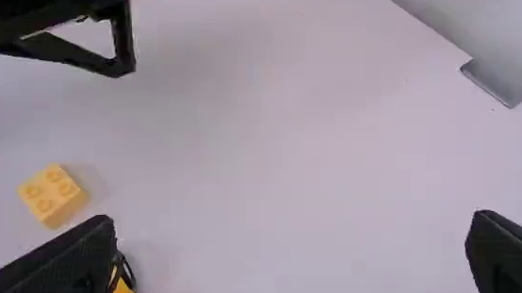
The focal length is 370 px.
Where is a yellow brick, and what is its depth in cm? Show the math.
Location: (54, 194)
Edges: (36, 174), (72, 218)
Apparent size = √((72 - 36)² + (218 - 174)²) = 57 px
Real size ≈ 4.2 cm
Depth = focal length × real size / apparent size = 370 × 4.2 / 57 = 27.3 cm
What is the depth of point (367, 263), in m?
0.263
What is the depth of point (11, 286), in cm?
6.2
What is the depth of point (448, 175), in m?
0.311
